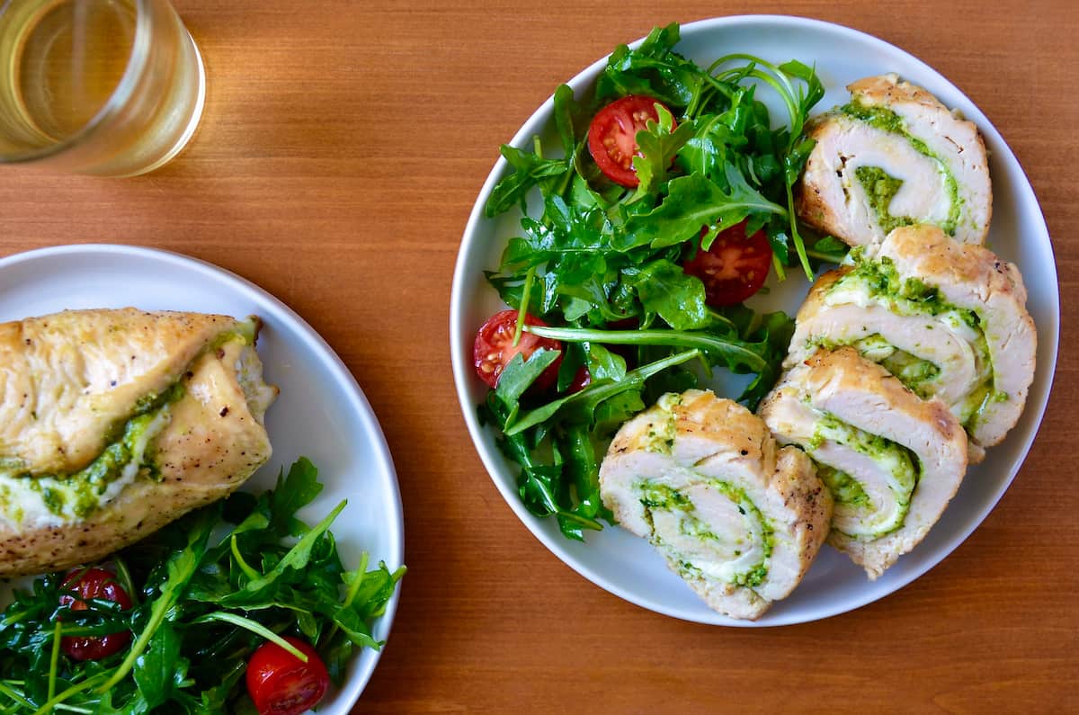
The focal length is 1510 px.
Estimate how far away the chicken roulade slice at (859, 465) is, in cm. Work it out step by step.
Opposite edges: (785, 371), (936, 523)
Physical span ≈ 8.0 cm
Apparent span = √((936 − 785)² + (523 − 371)²) = 214 px
Distance from the camera = focal length × physical span ÷ apparent span = 1510 × 8.0 ÷ 214 = 56.4 cm
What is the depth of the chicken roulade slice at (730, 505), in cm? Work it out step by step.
Opposite edges: (627, 422), (800, 582)
Physical span ≈ 9.0 cm
Apparent span = √((800 − 627)² + (582 − 422)²) = 236 px
Distance from the camera = focal length × physical span ÷ apparent span = 1510 × 9.0 ÷ 236 = 57.6 cm
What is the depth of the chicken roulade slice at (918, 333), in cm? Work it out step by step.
Opposite edges: (815, 284), (1030, 390)
Physical span ≈ 8.9 cm
Apparent span = √((1030 − 815)² + (390 − 284)²) = 240 px
Distance from the camera = focal length × physical span ÷ apparent span = 1510 × 8.9 ÷ 240 = 56.0 cm
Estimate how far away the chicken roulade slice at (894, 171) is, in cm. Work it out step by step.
Opposite edges: (799, 179), (991, 179)
Physical span ≈ 7.4 cm
Apparent span = 991 − 799 = 192 px
Distance from the camera = focal length × physical span ÷ apparent span = 1510 × 7.4 ÷ 192 = 58.2 cm
